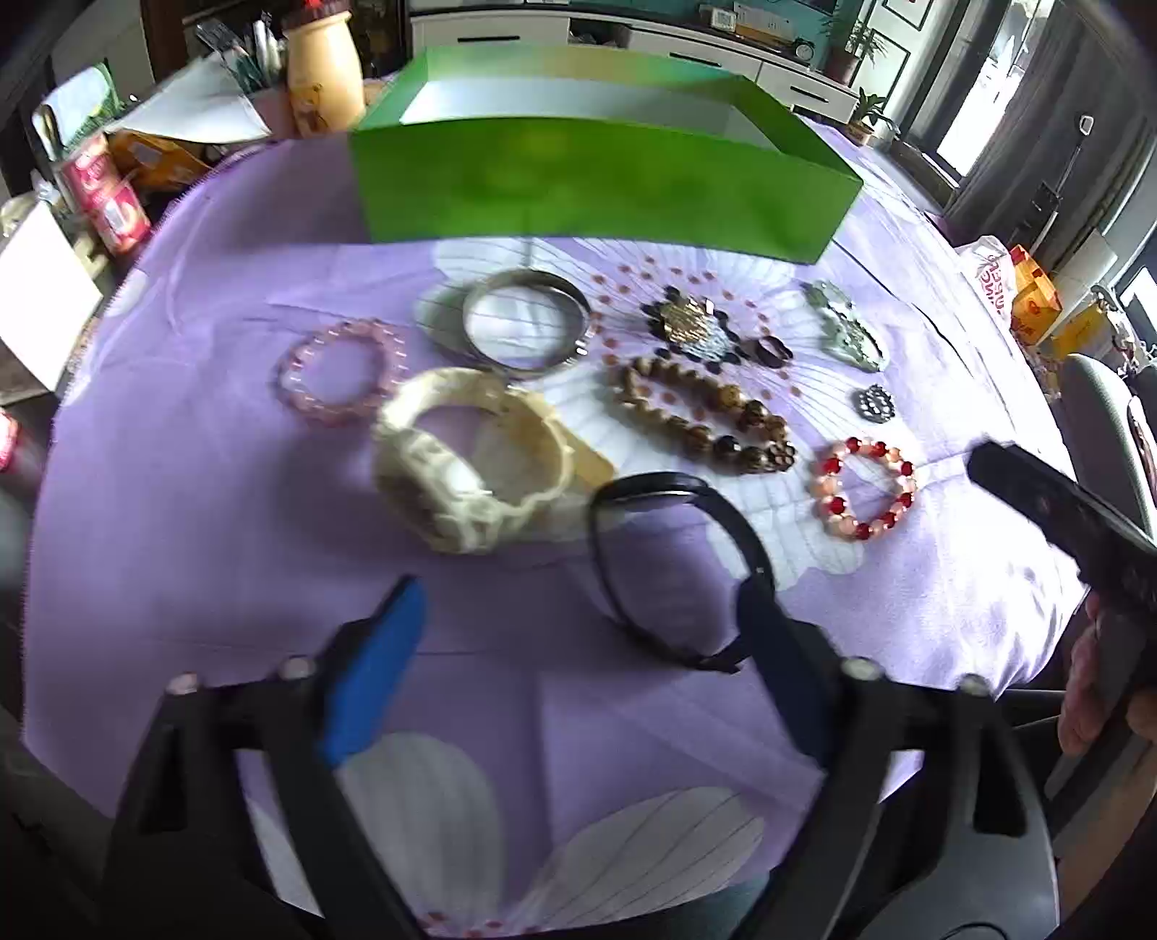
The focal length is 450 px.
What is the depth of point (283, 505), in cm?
14.3
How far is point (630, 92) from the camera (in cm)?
29.0
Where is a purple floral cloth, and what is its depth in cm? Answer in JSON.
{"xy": [548, 778], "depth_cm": 11.5}
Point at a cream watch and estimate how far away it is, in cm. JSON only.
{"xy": [432, 487], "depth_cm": 11.6}
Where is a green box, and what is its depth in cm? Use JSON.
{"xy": [520, 138], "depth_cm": 16.4}
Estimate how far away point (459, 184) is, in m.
0.18
